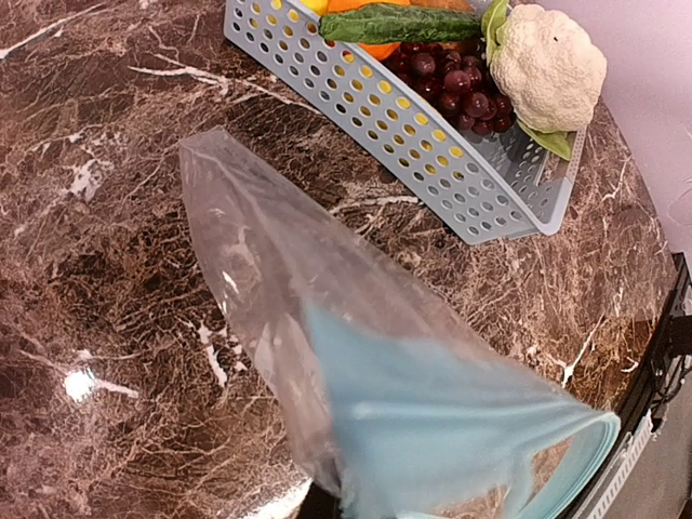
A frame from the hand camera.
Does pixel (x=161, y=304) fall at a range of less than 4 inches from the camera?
No
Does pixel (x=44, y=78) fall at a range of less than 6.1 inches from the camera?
No
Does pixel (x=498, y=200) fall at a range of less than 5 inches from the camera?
No
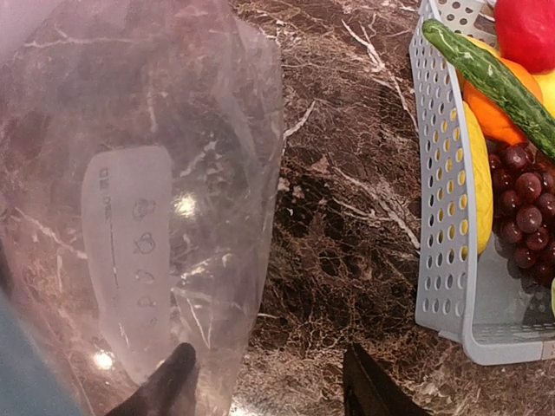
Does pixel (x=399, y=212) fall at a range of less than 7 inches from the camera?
No
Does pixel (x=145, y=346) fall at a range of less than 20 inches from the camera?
Yes
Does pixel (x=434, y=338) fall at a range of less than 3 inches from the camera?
No
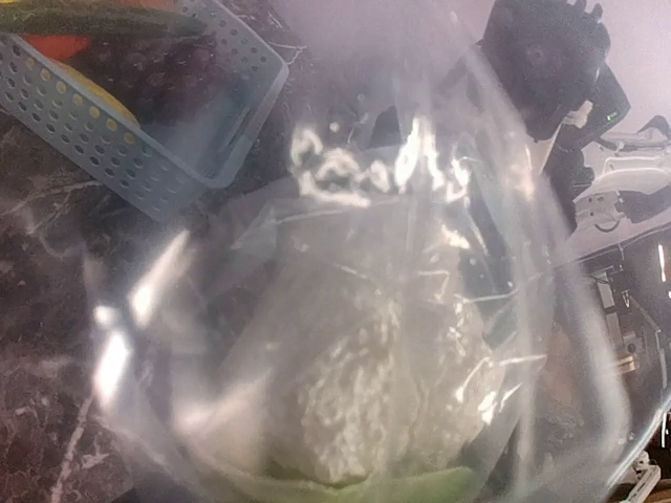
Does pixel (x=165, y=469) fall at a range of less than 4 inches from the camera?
No
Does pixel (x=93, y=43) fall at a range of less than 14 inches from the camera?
Yes
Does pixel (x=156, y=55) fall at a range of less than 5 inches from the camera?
No
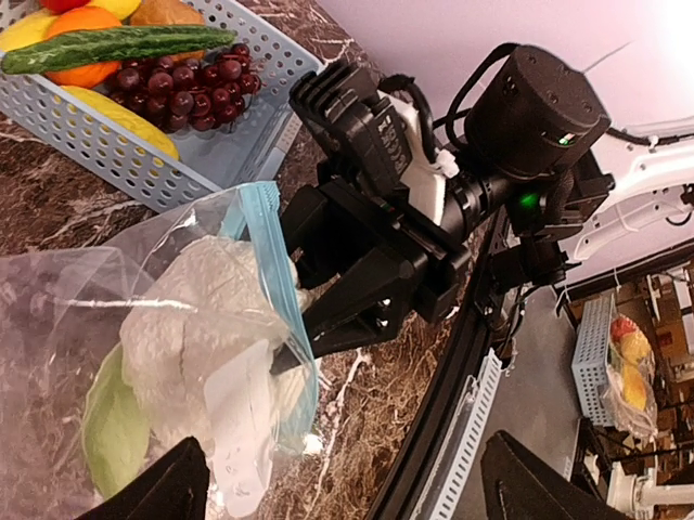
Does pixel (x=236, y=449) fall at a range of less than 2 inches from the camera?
No
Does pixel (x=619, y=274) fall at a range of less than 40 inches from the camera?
Yes
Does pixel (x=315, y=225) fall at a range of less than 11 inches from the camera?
Yes
